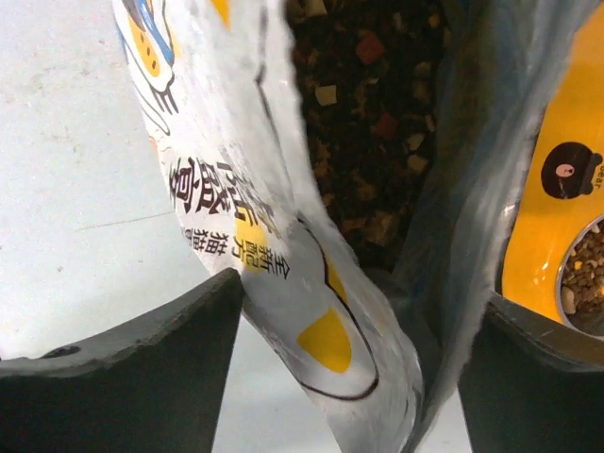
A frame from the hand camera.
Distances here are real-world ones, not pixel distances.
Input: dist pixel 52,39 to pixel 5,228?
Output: About 151 mm apart.
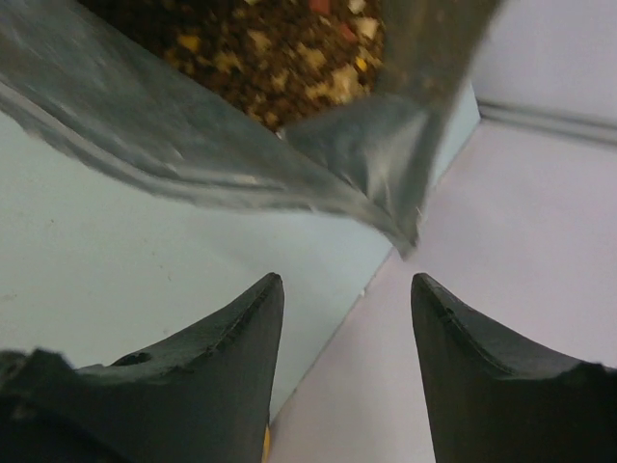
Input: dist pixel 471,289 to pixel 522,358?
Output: About 534 mm apart.
